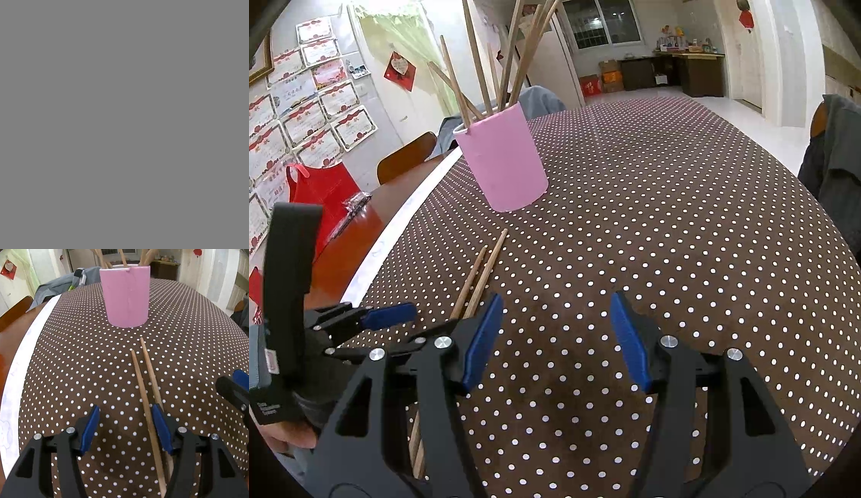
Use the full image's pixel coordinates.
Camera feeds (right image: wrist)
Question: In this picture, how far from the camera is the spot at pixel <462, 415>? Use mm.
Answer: 114

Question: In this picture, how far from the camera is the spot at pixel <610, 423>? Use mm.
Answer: 94

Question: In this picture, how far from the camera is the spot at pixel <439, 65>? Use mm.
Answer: 1564

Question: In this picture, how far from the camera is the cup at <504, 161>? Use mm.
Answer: 230

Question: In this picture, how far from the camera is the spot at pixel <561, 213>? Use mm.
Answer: 236

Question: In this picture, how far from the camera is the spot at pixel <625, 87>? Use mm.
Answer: 3518

